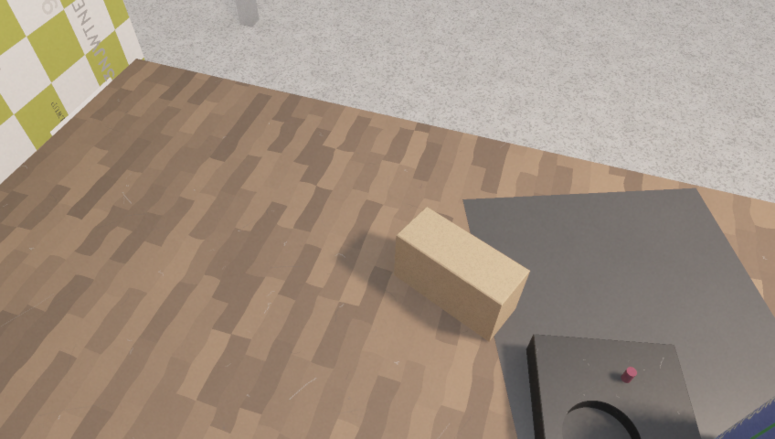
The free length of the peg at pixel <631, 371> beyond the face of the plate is 0.01 m.
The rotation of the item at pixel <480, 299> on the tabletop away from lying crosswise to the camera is 40°.
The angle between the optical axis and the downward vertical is 40°.
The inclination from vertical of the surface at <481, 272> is 90°.
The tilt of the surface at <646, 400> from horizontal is 0°.
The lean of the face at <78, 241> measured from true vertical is 90°.
